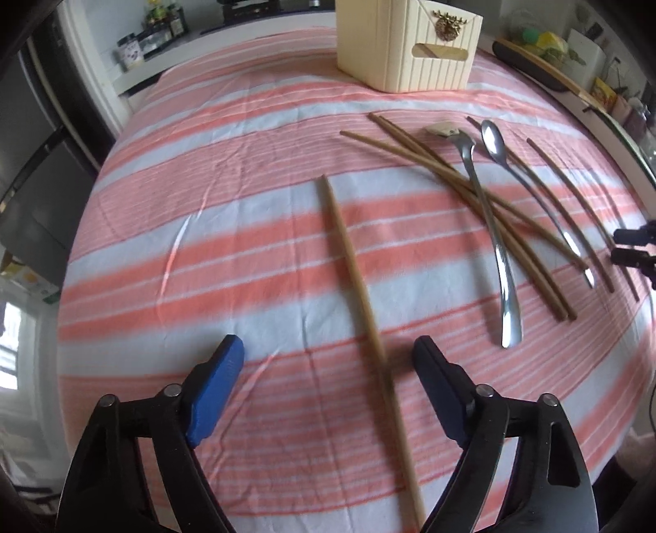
The depth gap between the surface at (x=401, y=287) and the farther surface at (x=477, y=142) is 6 cm.
Of the two, the surface at (x=163, y=152) and the surface at (x=157, y=330), the farther is the surface at (x=163, y=152).
The distance separating the surface at (x=163, y=152) and the surface at (x=477, y=142) is roughly 31 cm.
A straight line from the surface at (x=363, y=146) to the surface at (x=401, y=287) would be 12 cm long.
The surface at (x=473, y=226) appears at a camera distance of 14 cm.
The surface at (x=250, y=119) is at a depth of 20 cm.
Looking through the camera, the surface at (x=363, y=146) is about 18 cm away.
